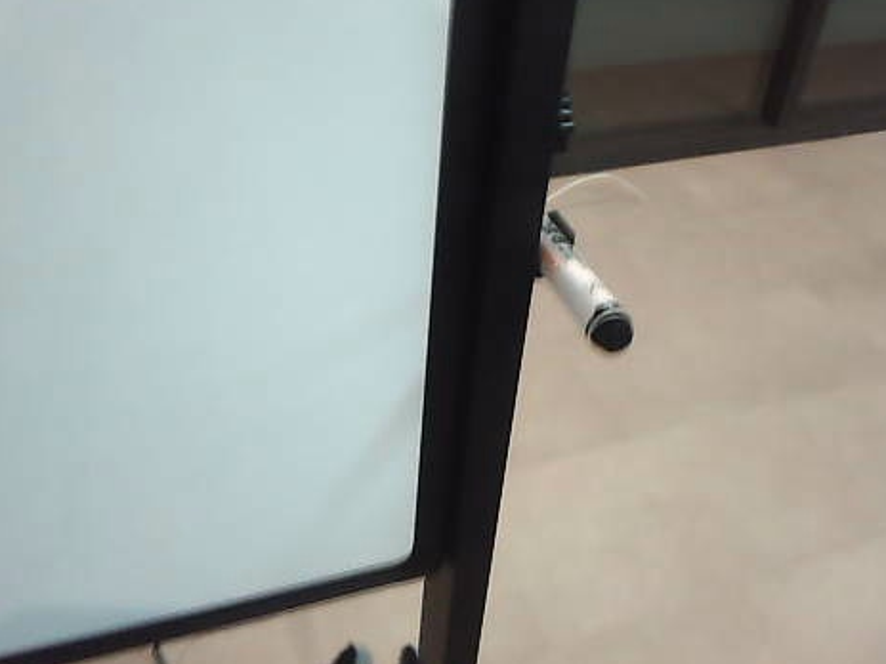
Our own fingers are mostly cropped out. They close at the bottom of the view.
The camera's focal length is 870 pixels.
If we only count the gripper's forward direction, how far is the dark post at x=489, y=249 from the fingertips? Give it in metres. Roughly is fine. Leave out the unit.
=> 0.22
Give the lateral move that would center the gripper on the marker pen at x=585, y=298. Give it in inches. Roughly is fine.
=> right 2
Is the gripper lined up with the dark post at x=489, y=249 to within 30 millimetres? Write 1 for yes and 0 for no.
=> 0
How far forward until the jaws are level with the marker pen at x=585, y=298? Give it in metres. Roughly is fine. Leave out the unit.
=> 0.20
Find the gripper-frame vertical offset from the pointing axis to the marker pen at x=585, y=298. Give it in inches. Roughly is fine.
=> down 3
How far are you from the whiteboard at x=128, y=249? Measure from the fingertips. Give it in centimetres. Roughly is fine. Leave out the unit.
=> 22
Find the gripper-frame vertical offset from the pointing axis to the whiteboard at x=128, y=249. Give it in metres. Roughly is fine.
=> down 0.05
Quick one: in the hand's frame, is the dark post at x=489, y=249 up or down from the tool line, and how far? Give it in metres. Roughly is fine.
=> down 0.06
